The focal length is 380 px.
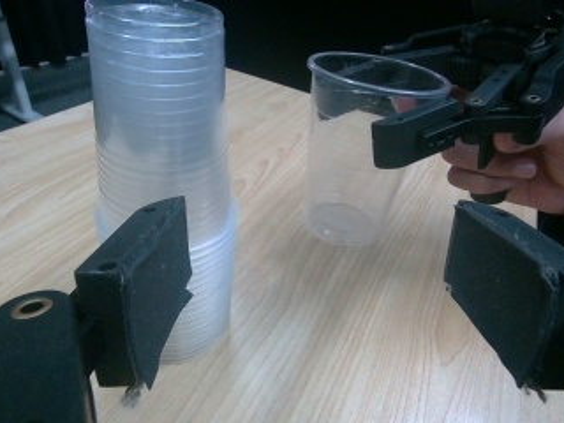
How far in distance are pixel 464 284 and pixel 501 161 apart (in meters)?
0.172

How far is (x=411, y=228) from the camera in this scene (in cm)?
36.0

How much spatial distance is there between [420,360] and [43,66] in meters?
2.469

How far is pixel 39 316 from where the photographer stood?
64 millimetres

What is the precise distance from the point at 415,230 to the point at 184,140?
0.873 feet

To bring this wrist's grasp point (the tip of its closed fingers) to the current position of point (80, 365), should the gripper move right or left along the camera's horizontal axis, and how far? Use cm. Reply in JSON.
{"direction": "left", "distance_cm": 3.9}

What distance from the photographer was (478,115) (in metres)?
0.168

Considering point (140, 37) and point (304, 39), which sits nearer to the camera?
point (140, 37)

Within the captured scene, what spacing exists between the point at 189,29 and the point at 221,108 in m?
0.036

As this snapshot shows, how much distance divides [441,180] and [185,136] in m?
0.361

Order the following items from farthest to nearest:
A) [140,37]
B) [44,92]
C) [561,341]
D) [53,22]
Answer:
[53,22] → [44,92] → [140,37] → [561,341]

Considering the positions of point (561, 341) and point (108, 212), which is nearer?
point (561, 341)

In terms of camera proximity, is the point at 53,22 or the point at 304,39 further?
the point at 53,22

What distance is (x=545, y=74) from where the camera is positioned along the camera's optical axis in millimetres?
170

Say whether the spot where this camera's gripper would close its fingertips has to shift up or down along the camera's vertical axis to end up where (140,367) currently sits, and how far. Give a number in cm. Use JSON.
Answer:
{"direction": "down", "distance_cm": 2.2}

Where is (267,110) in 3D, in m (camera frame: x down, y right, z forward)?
(-0.142, -0.021, 0.538)

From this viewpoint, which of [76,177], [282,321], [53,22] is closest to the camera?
[282,321]

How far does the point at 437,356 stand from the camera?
0.826 ft

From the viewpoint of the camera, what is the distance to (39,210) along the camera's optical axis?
0.319m

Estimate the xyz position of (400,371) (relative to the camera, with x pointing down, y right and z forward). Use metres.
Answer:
(0.101, 0.075, 0.241)

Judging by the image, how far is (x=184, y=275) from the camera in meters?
0.096

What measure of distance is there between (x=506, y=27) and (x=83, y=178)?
35.3cm

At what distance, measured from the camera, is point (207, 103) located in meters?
0.153

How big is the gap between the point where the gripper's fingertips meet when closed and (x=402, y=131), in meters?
0.078

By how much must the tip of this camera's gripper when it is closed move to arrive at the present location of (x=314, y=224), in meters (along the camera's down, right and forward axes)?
(0.001, 0.010, 0.122)

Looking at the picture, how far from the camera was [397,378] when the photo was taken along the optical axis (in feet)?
0.775

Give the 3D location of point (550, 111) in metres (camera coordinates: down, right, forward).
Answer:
(-0.046, 0.125, 0.176)
